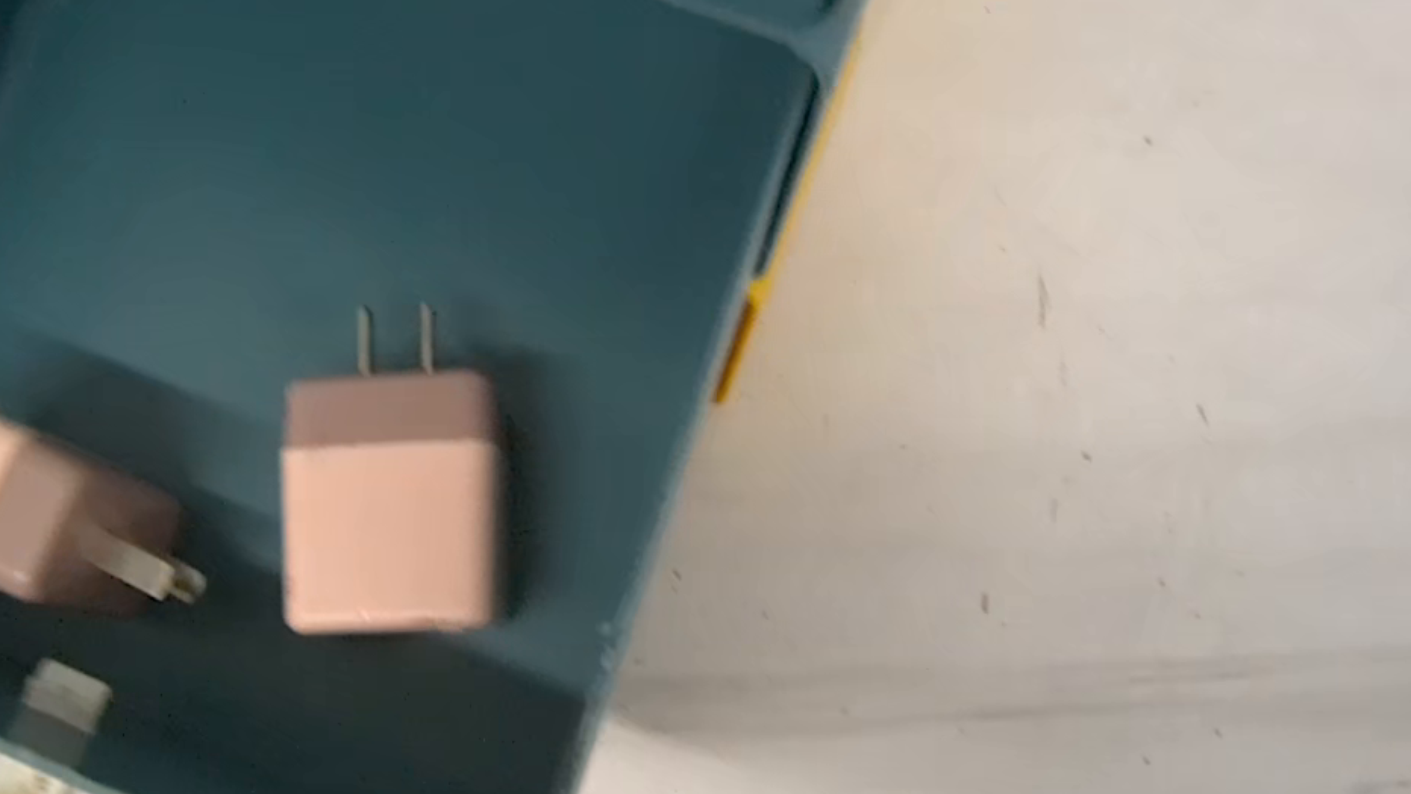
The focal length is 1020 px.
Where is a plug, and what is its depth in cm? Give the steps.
Location: (388, 443)
Endpoints: (283, 472), (501, 467)
Size in pixels = sqrt((501 - 283)**2 + (472 - 467)**2) = 218 px
Actual size ~ 4.1 cm
Distance from the camera = focal length * actual size / size in pixels = 1020 * 4.1 / 218 = 19.2 cm
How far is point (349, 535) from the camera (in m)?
0.194
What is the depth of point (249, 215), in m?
0.242
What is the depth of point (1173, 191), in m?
0.306
